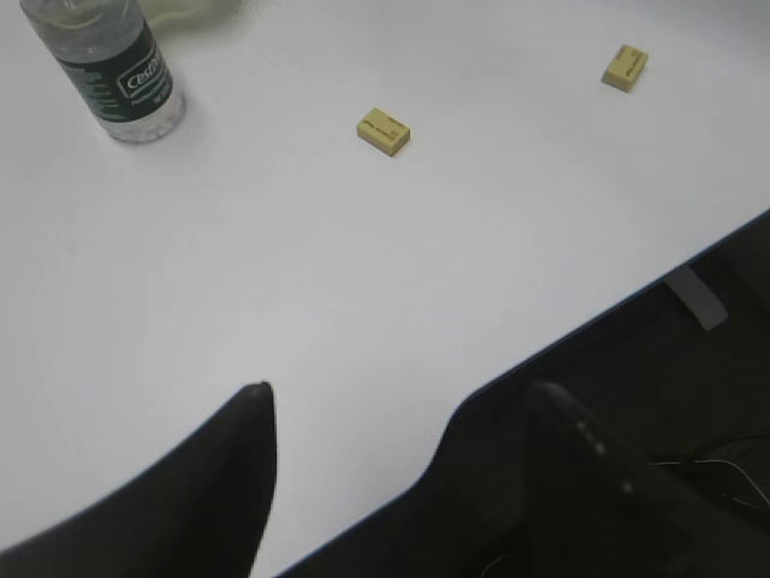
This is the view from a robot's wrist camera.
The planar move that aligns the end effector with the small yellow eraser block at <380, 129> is 0.8 centimeters left and 1.9 centimeters up.
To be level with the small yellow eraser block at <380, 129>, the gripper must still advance 30.9 centimeters.
